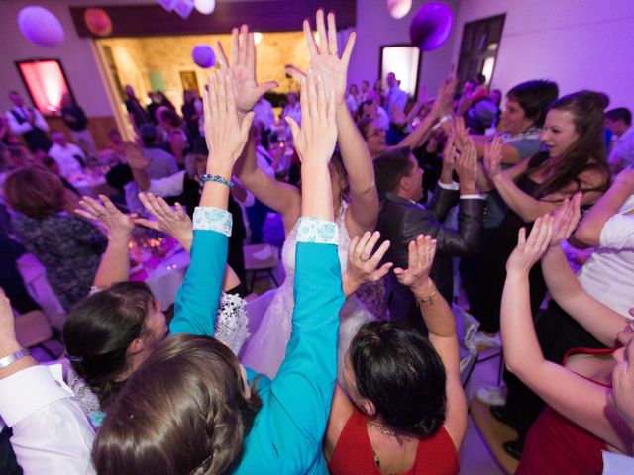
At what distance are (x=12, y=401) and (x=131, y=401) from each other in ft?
0.82

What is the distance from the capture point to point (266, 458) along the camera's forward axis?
62 cm

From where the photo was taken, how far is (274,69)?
485 inches

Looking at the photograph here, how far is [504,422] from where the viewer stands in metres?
1.88

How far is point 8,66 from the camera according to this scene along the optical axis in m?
8.18

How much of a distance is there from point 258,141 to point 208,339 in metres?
3.91

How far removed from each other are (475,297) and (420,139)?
1.39 m

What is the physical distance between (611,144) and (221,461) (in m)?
4.47

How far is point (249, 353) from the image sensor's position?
186 centimetres

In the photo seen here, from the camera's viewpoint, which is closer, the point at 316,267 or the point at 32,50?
the point at 316,267

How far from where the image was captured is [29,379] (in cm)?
61

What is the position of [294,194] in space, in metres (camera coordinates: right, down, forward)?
(-0.12, -0.24, 1.76)

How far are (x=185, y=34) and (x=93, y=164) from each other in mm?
5270

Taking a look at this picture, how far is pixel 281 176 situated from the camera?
179 inches

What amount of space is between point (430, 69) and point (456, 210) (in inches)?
327

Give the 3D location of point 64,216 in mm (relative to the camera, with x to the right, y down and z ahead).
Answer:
(-1631, -138, 2072)

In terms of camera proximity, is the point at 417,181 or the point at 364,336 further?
the point at 417,181

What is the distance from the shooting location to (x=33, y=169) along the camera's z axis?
206 centimetres

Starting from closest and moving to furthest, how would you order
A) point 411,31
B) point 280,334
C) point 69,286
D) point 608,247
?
point 608,247 → point 280,334 → point 69,286 → point 411,31

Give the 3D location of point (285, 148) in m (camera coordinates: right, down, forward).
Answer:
(-0.51, -1.44, 5.20)

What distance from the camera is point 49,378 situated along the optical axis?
640 millimetres

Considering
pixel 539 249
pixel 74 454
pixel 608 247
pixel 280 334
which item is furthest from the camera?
pixel 280 334
